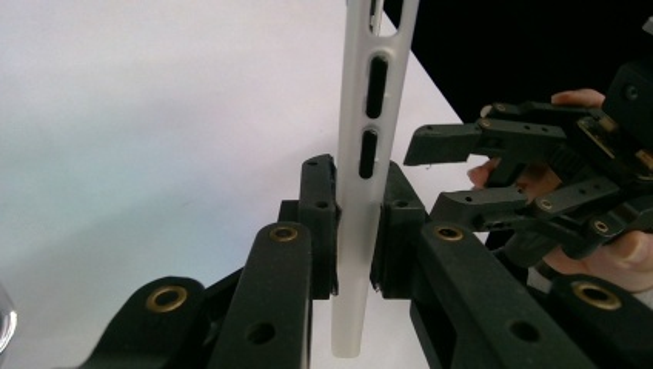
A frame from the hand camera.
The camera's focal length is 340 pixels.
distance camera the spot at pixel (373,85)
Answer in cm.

7.2 cm

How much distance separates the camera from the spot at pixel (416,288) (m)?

0.082 m

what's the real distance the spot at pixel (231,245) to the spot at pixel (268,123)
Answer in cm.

10.3 cm

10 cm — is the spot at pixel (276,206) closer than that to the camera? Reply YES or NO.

NO

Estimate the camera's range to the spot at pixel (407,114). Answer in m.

0.424 m

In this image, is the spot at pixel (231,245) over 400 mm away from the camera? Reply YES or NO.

NO

